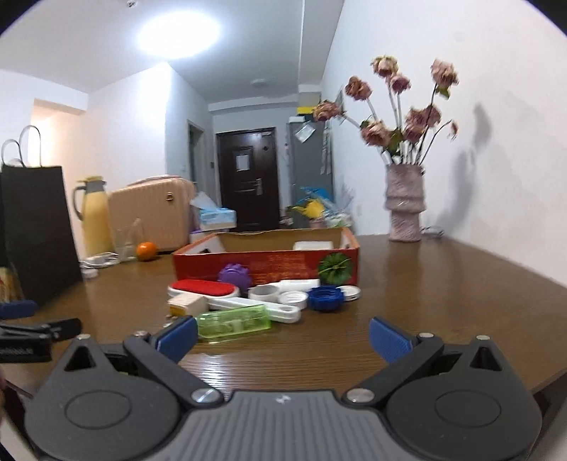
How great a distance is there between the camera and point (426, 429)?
0.132ft

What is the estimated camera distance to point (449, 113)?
2.184 ft

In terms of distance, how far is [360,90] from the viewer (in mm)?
585

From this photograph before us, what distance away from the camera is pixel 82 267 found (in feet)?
2.160

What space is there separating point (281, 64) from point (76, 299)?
3759mm

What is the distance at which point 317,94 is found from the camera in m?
3.432

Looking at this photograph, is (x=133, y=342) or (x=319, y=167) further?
(x=319, y=167)

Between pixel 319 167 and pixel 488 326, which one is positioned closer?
pixel 488 326

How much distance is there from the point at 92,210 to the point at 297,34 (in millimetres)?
2860

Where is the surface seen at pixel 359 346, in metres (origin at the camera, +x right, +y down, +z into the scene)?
(0.083, 0.100, 0.271)

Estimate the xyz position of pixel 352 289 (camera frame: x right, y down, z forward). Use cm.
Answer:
(10.7, 5.2, 40.4)

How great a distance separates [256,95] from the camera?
411.0cm

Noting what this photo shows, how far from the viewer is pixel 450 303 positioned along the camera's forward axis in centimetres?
33.9

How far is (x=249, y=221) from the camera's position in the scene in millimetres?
5083

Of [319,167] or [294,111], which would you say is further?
[294,111]

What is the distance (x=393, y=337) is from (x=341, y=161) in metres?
2.774

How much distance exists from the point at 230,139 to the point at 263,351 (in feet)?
16.880

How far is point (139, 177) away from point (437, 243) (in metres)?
3.122

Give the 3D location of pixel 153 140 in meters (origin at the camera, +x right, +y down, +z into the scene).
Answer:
(-1.556, -1.367, 2.639)

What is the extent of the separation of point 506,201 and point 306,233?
21.48 inches

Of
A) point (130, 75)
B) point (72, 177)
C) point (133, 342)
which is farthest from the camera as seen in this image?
point (72, 177)

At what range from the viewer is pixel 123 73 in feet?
7.605

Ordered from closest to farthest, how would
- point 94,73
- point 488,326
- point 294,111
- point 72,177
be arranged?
point 488,326, point 94,73, point 72,177, point 294,111
